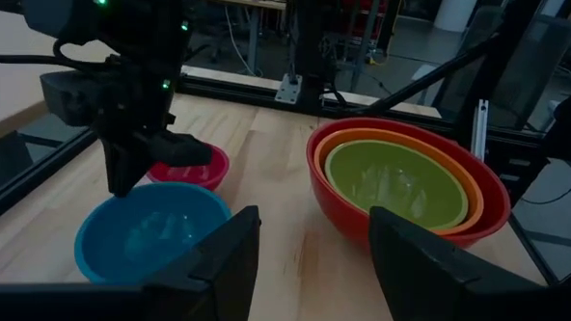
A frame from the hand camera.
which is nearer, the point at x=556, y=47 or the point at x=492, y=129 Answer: the point at x=492, y=129
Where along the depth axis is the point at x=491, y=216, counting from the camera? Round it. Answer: 14 in
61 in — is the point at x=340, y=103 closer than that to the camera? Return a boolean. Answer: true
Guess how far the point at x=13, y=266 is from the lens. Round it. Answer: 13 in
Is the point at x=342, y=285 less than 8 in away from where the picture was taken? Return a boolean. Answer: false
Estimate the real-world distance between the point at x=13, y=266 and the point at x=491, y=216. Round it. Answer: 21 in
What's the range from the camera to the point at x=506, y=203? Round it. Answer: 14 in
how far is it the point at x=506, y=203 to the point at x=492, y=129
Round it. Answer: 18 in
